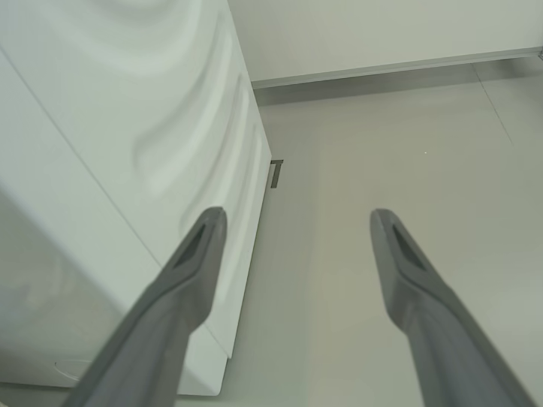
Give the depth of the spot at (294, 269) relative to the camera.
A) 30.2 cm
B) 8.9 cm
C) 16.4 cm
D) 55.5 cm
D

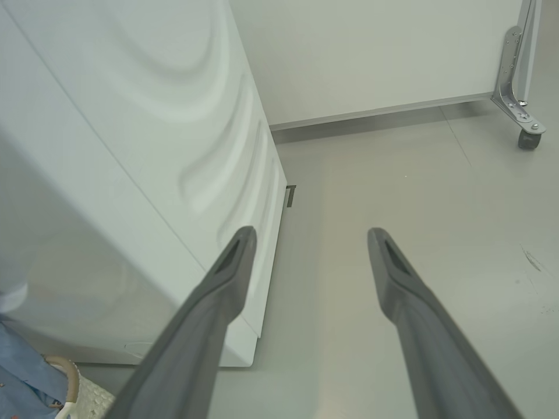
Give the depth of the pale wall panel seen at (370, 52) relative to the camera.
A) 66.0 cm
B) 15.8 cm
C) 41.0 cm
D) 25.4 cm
A

